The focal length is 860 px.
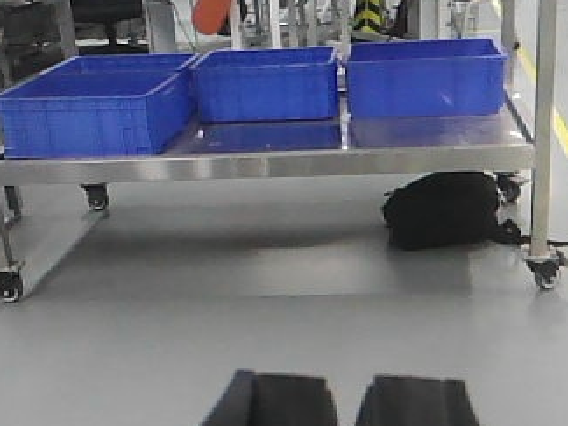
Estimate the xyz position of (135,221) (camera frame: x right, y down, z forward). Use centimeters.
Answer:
(-48.7, 2.9, 287.6)

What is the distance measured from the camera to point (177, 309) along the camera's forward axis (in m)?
2.251

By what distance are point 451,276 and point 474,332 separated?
0.324 metres

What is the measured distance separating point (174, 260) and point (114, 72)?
0.624 metres

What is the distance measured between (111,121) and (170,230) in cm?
60.4

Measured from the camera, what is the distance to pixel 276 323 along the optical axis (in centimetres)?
213.7

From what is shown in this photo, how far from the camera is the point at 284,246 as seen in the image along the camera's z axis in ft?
8.519

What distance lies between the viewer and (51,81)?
263.5 cm

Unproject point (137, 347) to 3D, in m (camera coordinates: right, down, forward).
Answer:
(-0.350, 0.325, 2.080)

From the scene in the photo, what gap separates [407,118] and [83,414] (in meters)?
1.229

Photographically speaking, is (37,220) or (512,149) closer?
(512,149)

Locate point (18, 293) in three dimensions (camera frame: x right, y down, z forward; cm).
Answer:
(-72.1, 22.1, 238.3)

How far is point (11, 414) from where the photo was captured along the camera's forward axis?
72.53 inches

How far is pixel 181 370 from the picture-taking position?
1.957m

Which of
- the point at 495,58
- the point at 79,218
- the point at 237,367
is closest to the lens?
the point at 237,367

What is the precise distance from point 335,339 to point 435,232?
605mm

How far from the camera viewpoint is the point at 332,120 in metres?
2.515

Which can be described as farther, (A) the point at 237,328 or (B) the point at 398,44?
(B) the point at 398,44

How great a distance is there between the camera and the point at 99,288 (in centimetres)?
241.6

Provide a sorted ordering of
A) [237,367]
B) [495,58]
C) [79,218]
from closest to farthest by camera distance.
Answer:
[237,367] < [495,58] < [79,218]

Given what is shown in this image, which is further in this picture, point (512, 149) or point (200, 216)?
point (200, 216)

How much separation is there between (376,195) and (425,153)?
816 mm

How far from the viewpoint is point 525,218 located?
8.654 ft
